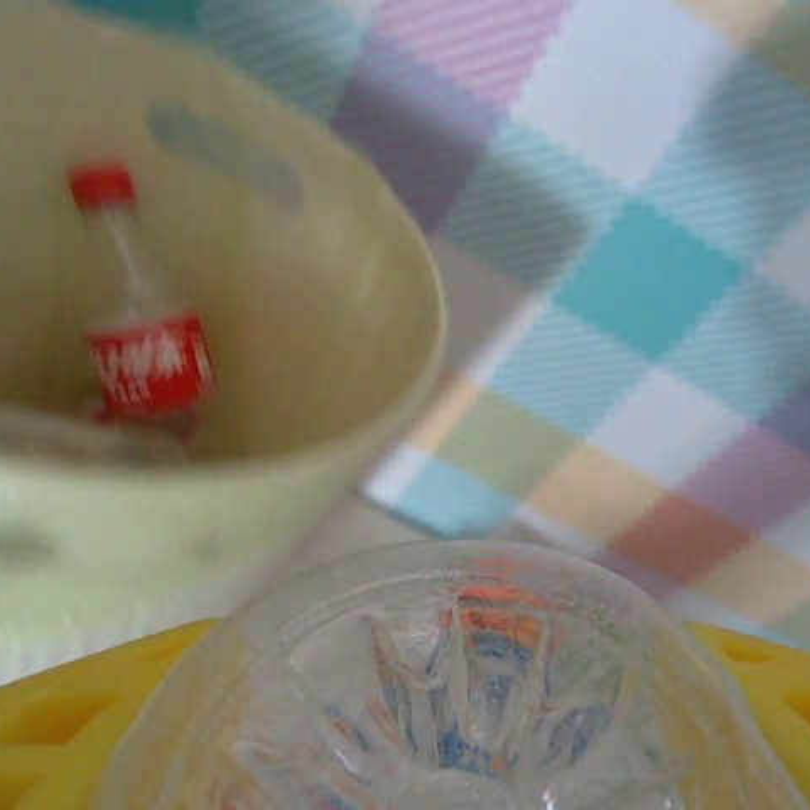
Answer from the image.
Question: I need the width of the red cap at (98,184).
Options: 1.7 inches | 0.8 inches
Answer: 0.8 inches

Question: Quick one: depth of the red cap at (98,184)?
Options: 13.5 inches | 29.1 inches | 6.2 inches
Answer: 13.5 inches

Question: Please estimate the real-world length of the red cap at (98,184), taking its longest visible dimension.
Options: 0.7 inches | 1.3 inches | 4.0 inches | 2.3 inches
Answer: 1.3 inches

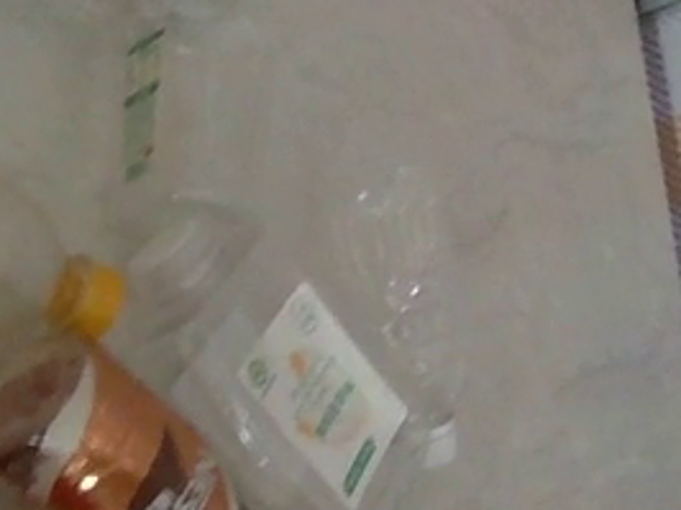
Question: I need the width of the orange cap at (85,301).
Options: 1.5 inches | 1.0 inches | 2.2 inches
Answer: 1.0 inches

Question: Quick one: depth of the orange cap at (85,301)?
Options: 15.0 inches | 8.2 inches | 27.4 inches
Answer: 15.0 inches

